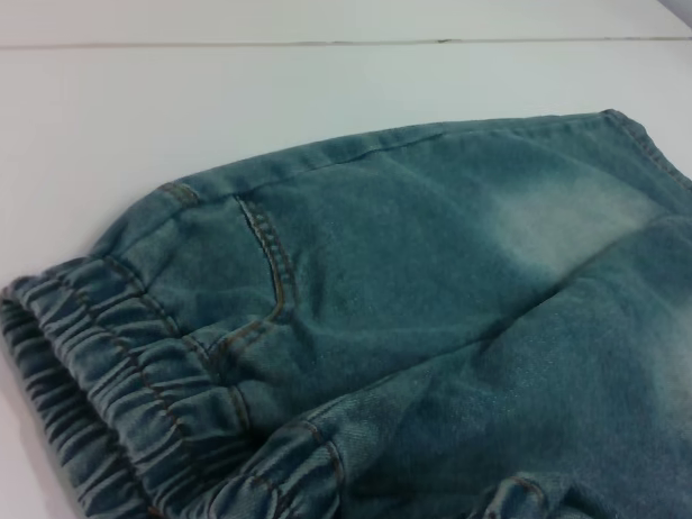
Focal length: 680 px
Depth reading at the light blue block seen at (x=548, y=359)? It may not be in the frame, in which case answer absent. absent
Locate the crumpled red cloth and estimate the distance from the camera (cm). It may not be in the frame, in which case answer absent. absent
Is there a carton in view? No.
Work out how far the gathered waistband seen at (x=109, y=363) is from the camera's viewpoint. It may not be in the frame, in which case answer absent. 22.7 cm.
